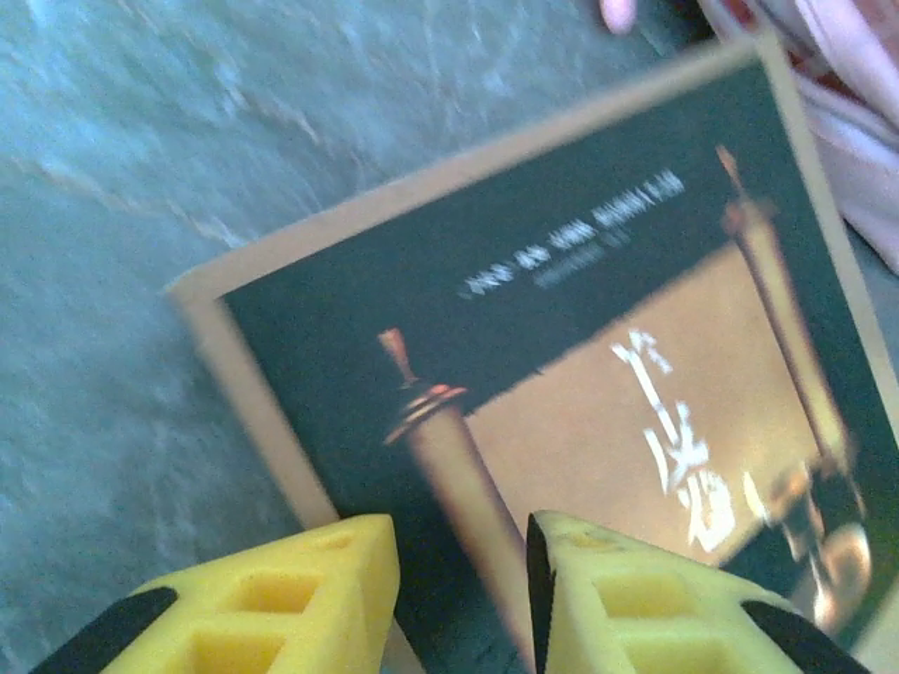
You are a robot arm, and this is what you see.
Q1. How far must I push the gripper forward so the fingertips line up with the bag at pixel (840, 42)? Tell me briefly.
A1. It's 3.2 inches.

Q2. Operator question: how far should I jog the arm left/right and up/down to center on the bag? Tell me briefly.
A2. Adjust 3.7 inches to the right and 3.1 inches up.

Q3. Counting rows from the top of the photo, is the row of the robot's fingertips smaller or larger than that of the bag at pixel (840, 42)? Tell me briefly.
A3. The row number is larger for the robot's fingertips.

